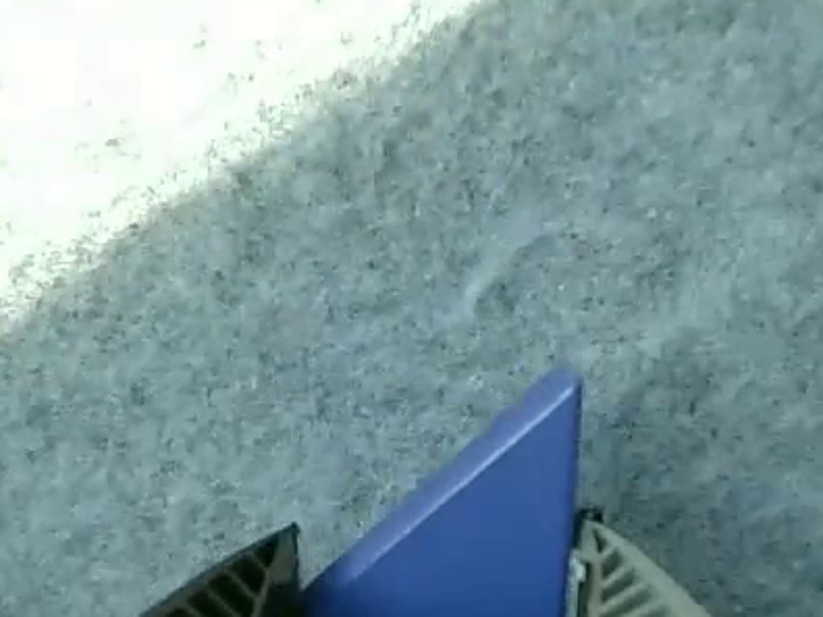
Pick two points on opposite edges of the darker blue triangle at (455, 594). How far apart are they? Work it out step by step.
True size ≈ 3.4 cm
Edge pixels: (311, 584), (564, 603)
Apparent size = √((564 − 311)² + (603 − 584)²) = 254 px
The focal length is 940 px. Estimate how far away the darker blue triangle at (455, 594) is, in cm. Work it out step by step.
Depth = focal length × true size / apparent size = 940 × 3.4 / 254 = 12.6 cm
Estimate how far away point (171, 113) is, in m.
0.140
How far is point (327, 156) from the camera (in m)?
0.141
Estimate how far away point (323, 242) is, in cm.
14.6
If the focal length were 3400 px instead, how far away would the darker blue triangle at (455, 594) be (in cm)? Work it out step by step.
Depth = focal length × true size / apparent size = 3400 × 3.4 / 254 = 45.5 cm
